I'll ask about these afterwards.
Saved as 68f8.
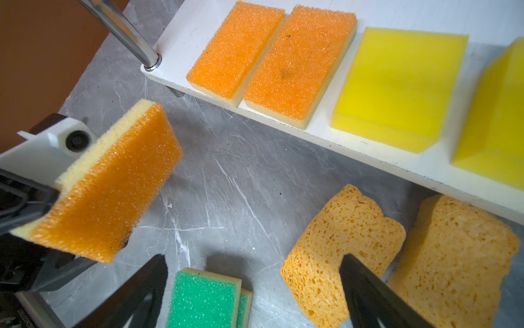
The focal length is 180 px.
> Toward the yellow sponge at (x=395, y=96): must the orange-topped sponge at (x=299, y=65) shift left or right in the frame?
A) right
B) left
A
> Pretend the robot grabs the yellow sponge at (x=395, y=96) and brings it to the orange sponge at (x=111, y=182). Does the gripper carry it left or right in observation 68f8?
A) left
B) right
A
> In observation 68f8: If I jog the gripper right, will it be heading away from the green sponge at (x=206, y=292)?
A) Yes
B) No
A
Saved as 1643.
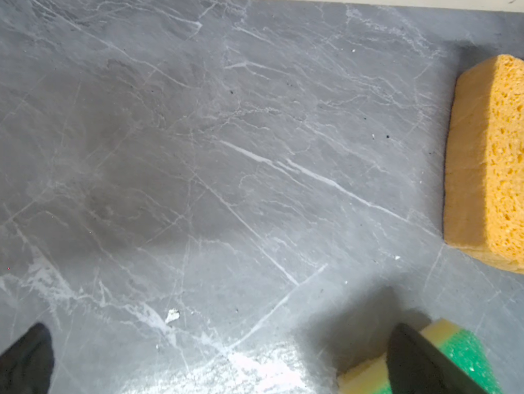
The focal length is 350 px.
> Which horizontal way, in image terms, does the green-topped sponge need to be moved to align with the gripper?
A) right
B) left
B
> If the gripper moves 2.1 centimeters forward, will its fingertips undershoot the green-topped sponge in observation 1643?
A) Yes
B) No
A
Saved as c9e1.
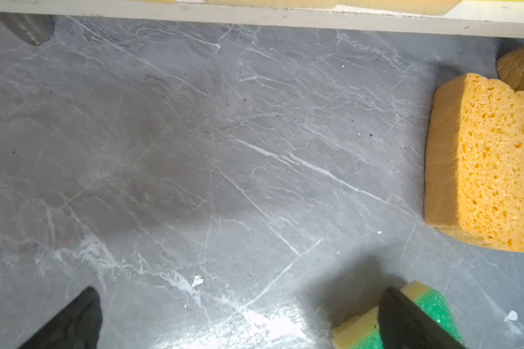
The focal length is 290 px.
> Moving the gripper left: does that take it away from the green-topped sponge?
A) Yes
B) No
A
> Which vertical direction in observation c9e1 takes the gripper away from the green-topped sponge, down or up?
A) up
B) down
A
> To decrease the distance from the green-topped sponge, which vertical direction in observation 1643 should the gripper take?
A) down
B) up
A
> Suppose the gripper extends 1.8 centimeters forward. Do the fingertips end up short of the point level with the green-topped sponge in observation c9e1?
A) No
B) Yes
B
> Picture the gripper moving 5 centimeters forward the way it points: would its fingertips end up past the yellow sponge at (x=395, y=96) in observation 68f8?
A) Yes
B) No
B
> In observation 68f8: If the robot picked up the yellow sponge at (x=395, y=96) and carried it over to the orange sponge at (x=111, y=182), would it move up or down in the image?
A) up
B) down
B
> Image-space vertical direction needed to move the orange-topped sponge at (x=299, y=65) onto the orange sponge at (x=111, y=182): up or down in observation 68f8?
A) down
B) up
A
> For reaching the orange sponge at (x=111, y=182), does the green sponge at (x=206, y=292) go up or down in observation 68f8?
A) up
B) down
A
